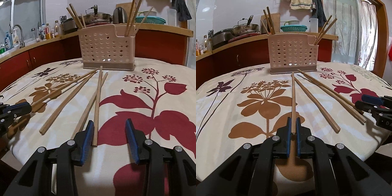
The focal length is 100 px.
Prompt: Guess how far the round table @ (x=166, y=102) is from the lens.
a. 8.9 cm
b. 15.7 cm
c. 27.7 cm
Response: b

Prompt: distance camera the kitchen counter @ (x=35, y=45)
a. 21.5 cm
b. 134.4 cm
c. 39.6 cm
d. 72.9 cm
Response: d

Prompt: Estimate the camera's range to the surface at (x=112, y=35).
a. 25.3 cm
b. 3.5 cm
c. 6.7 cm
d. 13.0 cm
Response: a

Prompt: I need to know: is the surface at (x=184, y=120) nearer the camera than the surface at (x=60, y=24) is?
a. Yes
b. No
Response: a

